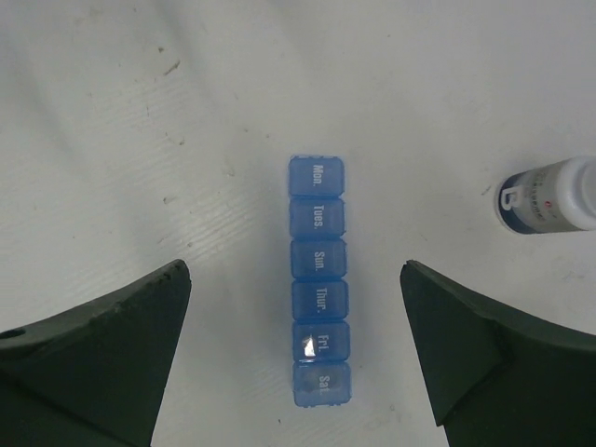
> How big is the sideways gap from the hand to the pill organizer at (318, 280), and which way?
1.5 cm to the right
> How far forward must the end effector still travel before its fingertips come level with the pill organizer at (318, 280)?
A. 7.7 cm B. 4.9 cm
B
